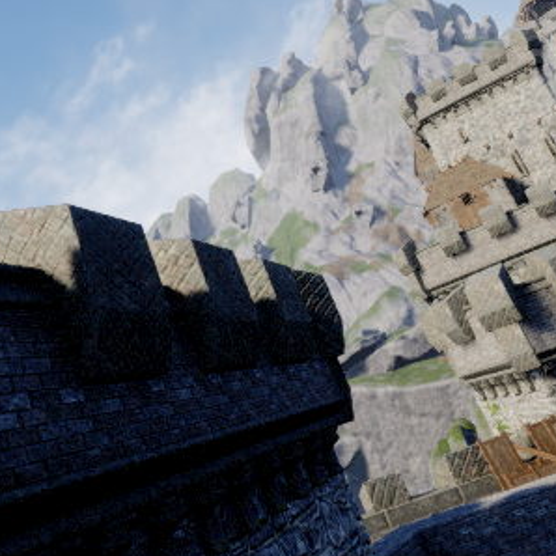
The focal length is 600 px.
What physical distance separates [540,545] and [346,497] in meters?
8.83

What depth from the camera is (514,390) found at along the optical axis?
84.7ft

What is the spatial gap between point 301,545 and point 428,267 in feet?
123

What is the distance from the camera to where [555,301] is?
24776 millimetres

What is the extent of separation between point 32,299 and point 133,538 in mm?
2782

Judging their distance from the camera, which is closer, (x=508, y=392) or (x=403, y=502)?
(x=403, y=502)

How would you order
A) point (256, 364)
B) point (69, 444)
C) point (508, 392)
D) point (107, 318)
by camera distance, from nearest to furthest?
point (69, 444), point (107, 318), point (256, 364), point (508, 392)

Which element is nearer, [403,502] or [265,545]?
[265,545]

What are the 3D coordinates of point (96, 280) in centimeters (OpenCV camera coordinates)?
(-183, 3, 569)

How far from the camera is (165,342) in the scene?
6661 mm

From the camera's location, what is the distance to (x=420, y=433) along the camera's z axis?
81110mm

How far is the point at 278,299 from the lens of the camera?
10392 mm

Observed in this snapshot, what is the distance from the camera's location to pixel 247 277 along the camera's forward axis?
34.8 feet

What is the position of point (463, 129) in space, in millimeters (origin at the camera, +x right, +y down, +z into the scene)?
(15721, -13163, 57670)

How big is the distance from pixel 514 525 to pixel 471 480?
4.41 meters

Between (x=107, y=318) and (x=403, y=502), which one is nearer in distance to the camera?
(x=107, y=318)

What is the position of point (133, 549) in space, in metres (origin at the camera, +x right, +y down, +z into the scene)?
(-1.54, 2.85, 6.05)

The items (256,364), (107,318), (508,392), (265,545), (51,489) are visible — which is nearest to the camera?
(51,489)

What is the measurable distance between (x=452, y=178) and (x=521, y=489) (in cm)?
4123

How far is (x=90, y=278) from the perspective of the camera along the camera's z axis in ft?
18.6

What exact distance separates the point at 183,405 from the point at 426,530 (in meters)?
13.0

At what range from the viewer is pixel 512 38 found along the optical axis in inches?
2232

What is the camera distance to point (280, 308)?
10.3 m
